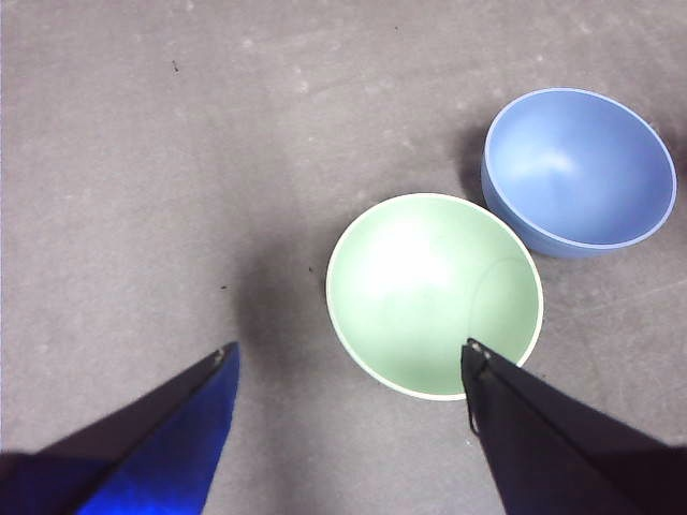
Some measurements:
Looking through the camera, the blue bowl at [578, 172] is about 0.454 m away.
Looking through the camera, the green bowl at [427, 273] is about 0.413 m away.
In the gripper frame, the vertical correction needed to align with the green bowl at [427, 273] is 0.085 m down.
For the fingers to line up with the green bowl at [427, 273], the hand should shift 0.065 m right.
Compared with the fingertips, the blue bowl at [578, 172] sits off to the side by 0.210 m right.
